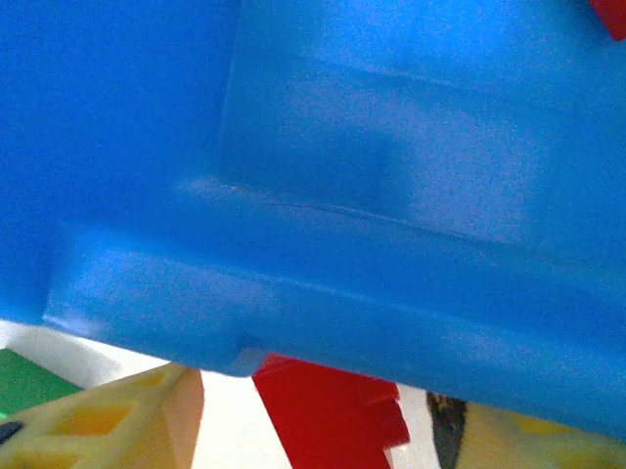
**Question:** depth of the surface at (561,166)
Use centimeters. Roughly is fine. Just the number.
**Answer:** 9

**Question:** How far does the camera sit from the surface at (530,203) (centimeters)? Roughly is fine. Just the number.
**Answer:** 9

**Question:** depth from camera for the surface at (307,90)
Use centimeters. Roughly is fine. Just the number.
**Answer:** 9

